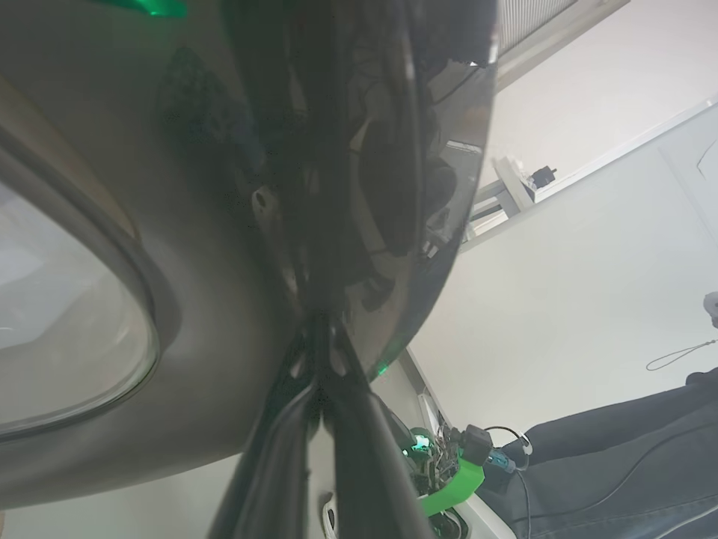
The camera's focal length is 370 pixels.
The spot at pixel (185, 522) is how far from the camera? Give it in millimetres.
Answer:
563
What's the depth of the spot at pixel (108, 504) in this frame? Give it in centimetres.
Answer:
48.7
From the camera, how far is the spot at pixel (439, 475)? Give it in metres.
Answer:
0.444
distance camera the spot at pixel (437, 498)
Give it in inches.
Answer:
16.9
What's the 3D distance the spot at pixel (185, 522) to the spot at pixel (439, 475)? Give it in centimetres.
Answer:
42.2
